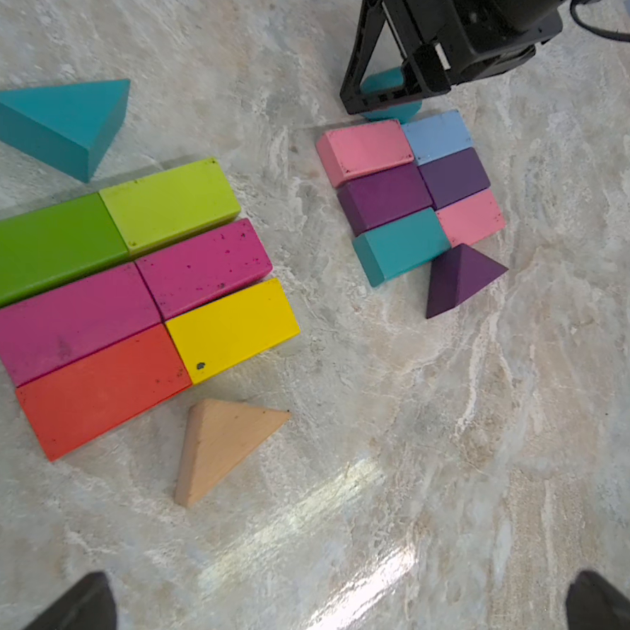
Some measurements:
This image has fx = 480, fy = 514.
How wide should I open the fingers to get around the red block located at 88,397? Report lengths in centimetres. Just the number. 2.9
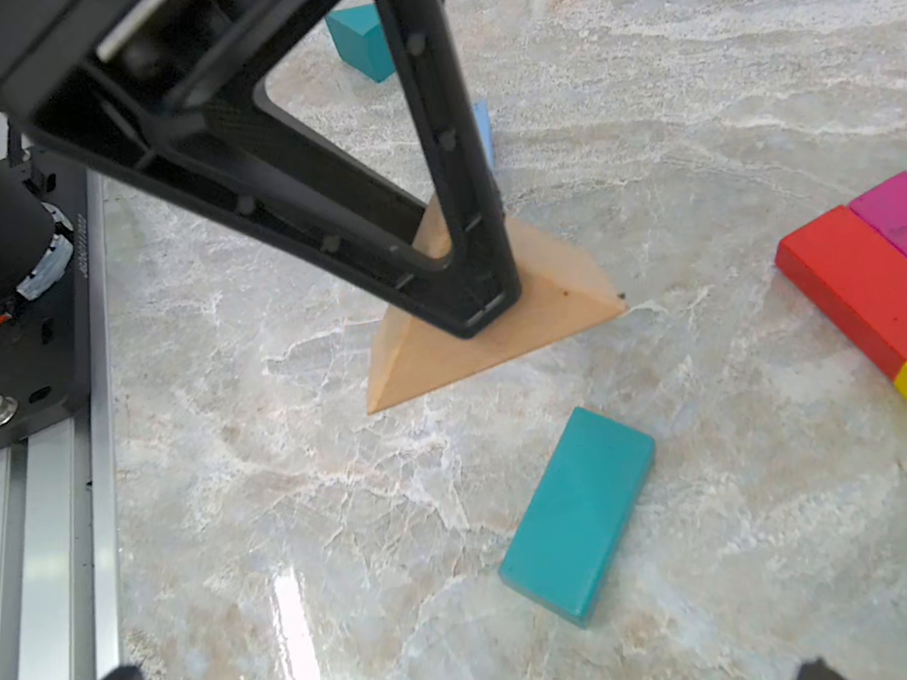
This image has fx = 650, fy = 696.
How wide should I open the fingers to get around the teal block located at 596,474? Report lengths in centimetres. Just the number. 3.0
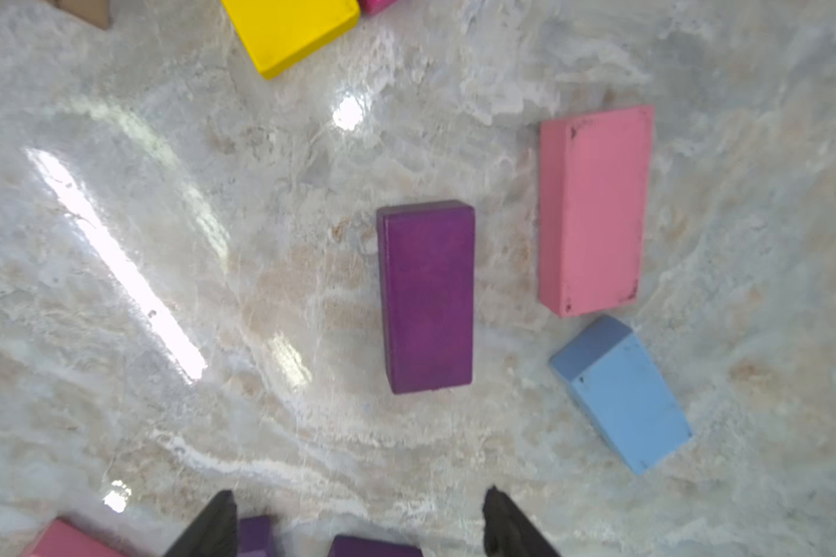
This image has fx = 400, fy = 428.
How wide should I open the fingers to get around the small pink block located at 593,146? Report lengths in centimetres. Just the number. 3.2
